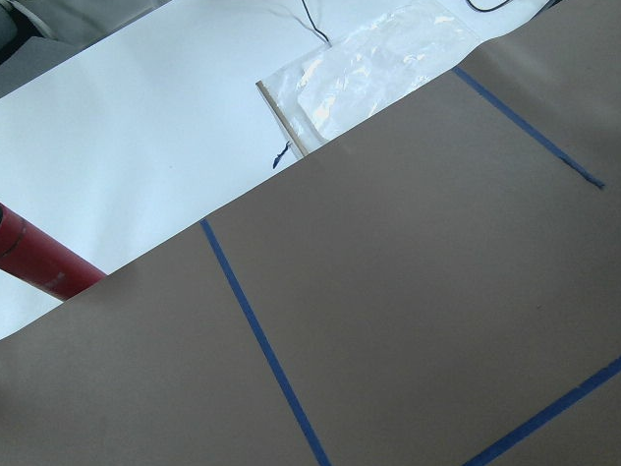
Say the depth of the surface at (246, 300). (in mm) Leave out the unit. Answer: 537
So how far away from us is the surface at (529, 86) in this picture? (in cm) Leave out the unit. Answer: 59.1
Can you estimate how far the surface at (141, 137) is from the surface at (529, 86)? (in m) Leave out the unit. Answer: 0.659
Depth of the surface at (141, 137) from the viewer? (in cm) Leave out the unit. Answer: 86.1
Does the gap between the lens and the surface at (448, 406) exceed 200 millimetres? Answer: yep
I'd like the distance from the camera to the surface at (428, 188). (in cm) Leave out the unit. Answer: 55.3
